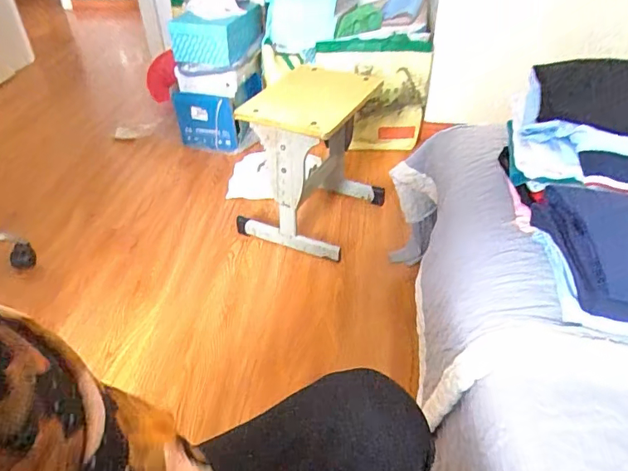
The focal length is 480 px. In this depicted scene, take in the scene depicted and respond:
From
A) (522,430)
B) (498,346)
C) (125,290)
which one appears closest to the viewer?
(522,430)

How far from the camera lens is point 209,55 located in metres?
1.713

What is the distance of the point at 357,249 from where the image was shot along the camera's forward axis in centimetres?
123.5

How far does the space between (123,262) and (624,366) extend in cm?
109.8

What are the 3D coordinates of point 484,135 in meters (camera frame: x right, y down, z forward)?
(0.323, -0.190, 0.927)

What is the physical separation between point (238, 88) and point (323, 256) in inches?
29.82

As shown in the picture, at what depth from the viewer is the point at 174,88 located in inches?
74.63

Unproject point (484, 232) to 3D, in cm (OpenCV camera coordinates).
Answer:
(26.1, -0.4, 74.8)

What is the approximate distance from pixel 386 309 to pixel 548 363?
588mm

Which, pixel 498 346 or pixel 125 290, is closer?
pixel 498 346

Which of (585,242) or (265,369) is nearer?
(585,242)

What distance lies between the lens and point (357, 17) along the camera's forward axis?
1628 mm

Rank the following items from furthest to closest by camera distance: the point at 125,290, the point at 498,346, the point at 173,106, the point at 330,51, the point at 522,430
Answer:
the point at 173,106 → the point at 330,51 → the point at 125,290 → the point at 498,346 → the point at 522,430

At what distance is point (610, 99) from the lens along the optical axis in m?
0.710

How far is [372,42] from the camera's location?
1.512 metres

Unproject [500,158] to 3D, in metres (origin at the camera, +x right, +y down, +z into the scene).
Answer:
(0.308, -0.127, 0.806)

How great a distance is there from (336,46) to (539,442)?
134.1 cm

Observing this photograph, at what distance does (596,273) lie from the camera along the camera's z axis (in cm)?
53.6

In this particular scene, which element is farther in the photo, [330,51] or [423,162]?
[330,51]

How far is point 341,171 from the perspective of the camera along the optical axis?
142.7cm

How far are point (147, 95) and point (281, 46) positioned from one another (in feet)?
2.745

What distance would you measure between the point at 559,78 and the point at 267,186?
3.198ft

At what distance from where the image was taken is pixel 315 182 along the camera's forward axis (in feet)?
4.829
